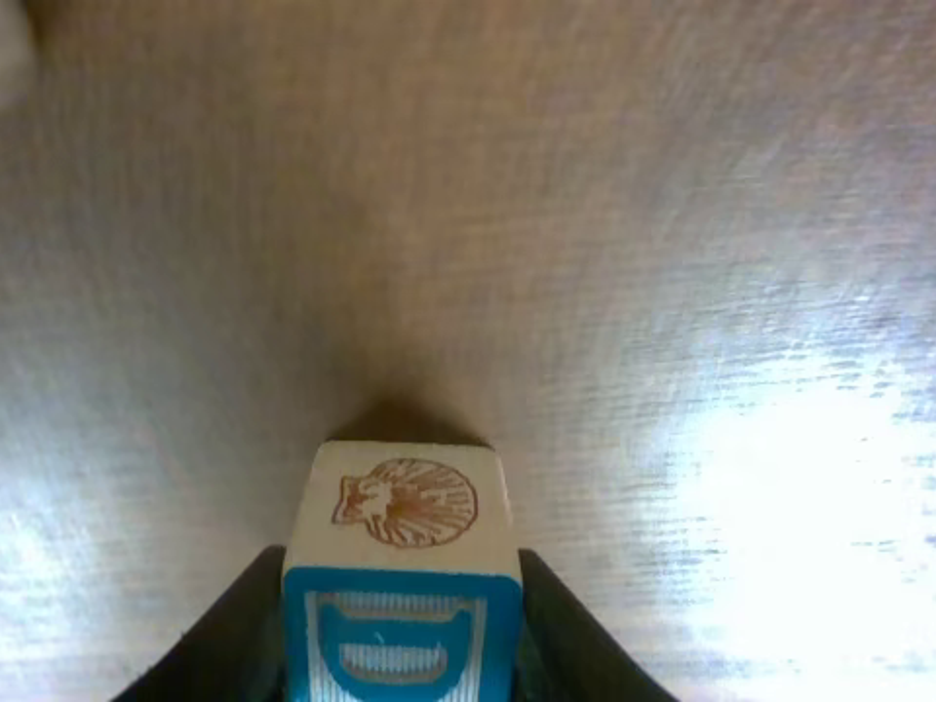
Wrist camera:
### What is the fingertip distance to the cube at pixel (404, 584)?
23 millimeters

